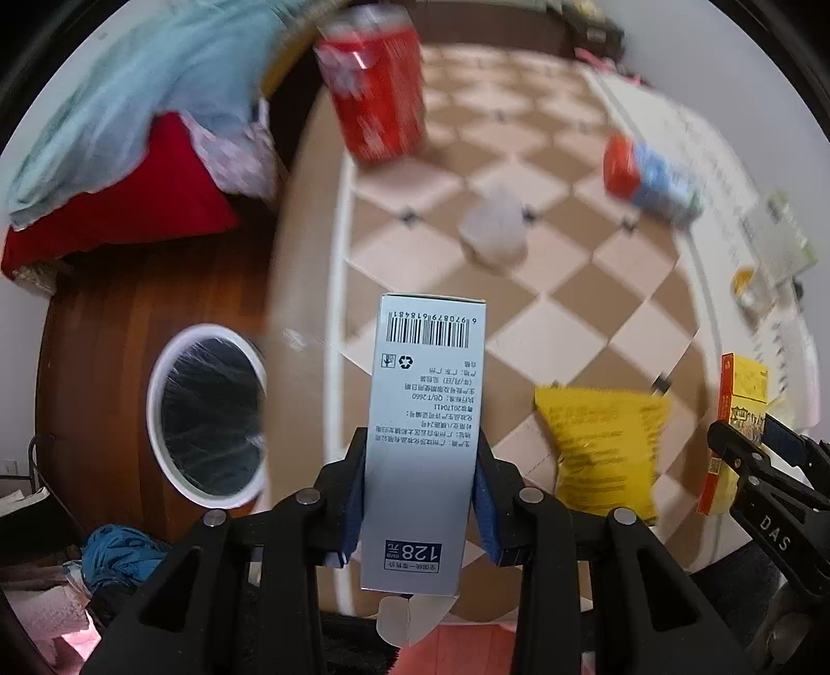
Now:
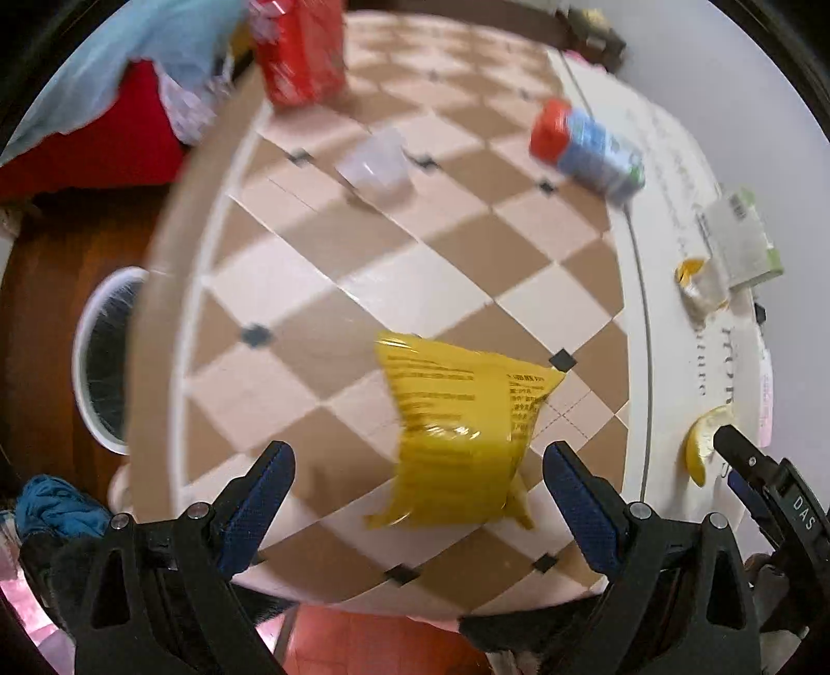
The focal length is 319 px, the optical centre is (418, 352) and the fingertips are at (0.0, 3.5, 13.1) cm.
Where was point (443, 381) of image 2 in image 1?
[598, 424]
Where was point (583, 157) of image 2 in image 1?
[653, 194]
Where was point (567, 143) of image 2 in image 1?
[638, 182]
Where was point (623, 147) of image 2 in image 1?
[680, 175]
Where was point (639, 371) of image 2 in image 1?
[714, 382]
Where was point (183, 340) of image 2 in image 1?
[330, 407]
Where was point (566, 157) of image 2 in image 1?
[638, 194]
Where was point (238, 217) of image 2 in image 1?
[360, 284]
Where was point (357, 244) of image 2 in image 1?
[492, 306]
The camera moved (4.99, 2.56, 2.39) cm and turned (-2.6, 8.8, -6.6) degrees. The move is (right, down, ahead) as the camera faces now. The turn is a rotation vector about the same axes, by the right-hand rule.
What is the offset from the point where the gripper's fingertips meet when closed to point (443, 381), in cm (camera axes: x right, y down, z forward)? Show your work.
Same point in image 1: (598, 424)
Lens distortion: too large to triangulate
Depth ≈ 12.9 cm
Right of the camera = (x − centre x) × depth ÷ focal length = (443 − 418) × 12.9 ÷ 319 = 1.0 cm
Down from the camera = (y − centre y) × depth ÷ focal length = (381 − 352) × 12.9 ÷ 319 = 1.2 cm
From the fingertips = (right, down, depth) − fingertips = (1.0, 1.2, 12.9) − (0.0, 3.5, 13.1) = (1.0, -2.3, -0.2) cm
Between the fingers? no
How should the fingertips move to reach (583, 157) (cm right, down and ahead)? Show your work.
Same point in image 1: (653, 194)
Lens distortion: too large to triangulate
Depth ≈ 16.9 cm
Right of the camera ≈ 11.5 cm
Down from the camera ≈ -13.5 cm
From the fingertips = (right, down, depth) − fingertips = (11.5, -13.5, 16.9) − (0.0, 3.5, 13.1) = (11.5, -17.0, 3.8) cm
Between the fingers? no
